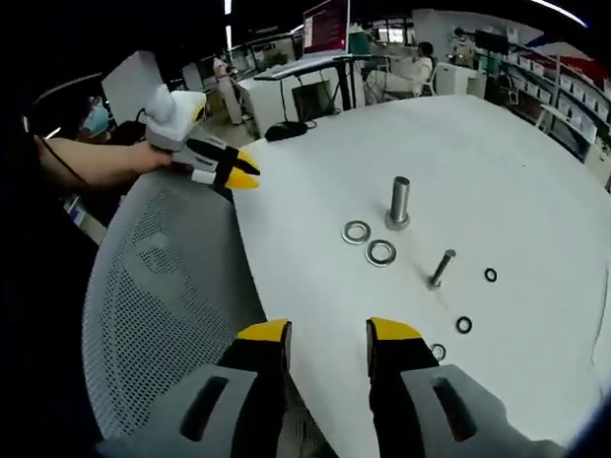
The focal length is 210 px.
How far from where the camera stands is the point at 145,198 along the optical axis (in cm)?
20.1

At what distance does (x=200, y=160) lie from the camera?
244 mm

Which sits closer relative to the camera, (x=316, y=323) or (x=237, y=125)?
(x=316, y=323)

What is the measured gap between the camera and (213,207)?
316mm

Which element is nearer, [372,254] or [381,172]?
[372,254]

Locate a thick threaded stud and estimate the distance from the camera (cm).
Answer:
(398,203), 21.6 cm

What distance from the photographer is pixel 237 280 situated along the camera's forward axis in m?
0.268

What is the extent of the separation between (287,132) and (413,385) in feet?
1.760

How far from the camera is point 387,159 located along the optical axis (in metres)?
0.346

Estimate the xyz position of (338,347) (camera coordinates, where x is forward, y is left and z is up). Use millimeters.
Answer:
(172, -29, -111)

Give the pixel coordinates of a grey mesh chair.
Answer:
(160, 289)

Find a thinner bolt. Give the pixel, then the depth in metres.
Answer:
(441, 268), 0.157 metres

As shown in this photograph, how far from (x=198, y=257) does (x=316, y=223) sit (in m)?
0.163

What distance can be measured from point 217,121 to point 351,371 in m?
5.431

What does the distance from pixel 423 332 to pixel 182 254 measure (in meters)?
0.273

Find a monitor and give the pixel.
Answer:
[325, 28]

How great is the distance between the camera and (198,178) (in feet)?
0.806

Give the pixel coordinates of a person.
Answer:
[418, 67]

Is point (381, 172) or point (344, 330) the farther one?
point (381, 172)

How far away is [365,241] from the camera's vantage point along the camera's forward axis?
24.2cm

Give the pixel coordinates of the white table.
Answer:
[524, 161]

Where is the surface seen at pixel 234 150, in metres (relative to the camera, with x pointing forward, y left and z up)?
(0.300, 0.114, 0.124)

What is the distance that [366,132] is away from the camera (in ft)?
1.431
